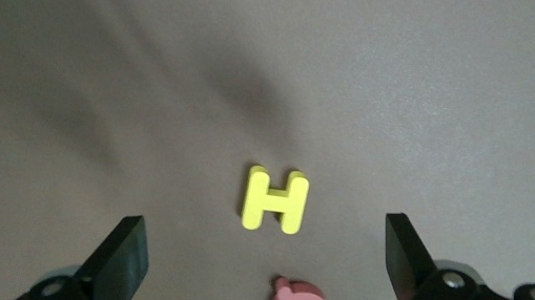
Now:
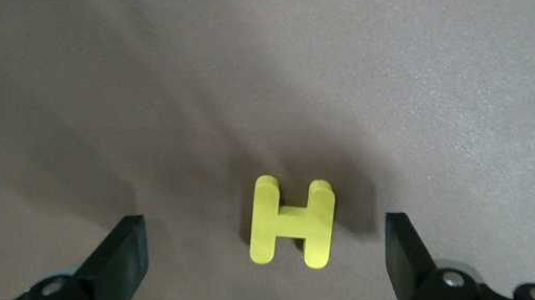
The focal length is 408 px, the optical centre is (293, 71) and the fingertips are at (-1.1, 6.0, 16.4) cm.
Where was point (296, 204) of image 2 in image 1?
[279, 187]
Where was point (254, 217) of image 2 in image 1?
[248, 196]
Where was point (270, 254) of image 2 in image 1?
[257, 222]
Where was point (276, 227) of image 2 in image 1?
[264, 203]
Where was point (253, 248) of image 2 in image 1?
[245, 218]
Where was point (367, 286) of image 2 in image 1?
[322, 249]
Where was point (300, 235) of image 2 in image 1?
[280, 210]
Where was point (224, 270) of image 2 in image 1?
[220, 234]
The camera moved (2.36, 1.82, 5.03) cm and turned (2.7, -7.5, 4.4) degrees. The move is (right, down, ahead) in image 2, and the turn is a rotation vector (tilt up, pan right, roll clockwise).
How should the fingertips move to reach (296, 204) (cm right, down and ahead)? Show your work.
Same point in image 1: (279, 187)
Lens distortion: small
Without the rotation = (279, 187) rotated by (-2.7, 7.5, -4.4) degrees = (343, 207)
Parallax in x = 343 - 296 = 47 px
Pixels from centre = 343 - 293 = 50 px
Depth = (focal length × move right - pixels from centre × move ahead) / parallax = (408 × 2.36 - 50 × 5.03) / 47 = (962.88 - 251.5) / 47 = 711.38 / 47 = 15.1 cm
Right of the camera = (x - centre x) × depth / focal length = (296 - 293) × 15.1 / 408 = 0.1 cm
Down from the camera = (y - centre y) × depth / focal length = (204 - 71) × 15.1 / 408 = 4.9 cm
Offset = (right, down, depth) - fingertips = (0.1, 4.9, 15.1) - (-1.1, 6.0, 16.4) = (1.2, -1.1, -1.3) cm
Between the fingers? maybe
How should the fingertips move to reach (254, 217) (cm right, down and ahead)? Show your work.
Same point in image 1: (248, 196)
Lens distortion: small
Without the rotation = (248, 196) rotated by (-2.7, 7.5, -4.4) degrees = (312, 218)
Parallax in x = 312 - 254 = 58 px
Pixels from centre = 312 - 293 = 19 px
Depth = (focal length × move right - pixels from centre × move ahead) / parallax = (408 × 2.36 - 19 × 5.03) / 58 = (962.88 - 95.57) / 58 = 867.31 / 58 = 15.0 cm
Right of the camera = (x - centre x) × depth / focal length = (254 - 293) × 15.0 / 408 = -1.4 cm
Down from the camera = (y - centre y) × depth / focal length = (217 - 71) × 15.0 / 408 = 5.4 cm
Offset = (right, down, depth) - fingertips = (-1.4, 5.4, 15.0) - (-1.1, 6.0, 16.4) = (-0.3, -0.6, -1.4) cm
Between the fingers? yes
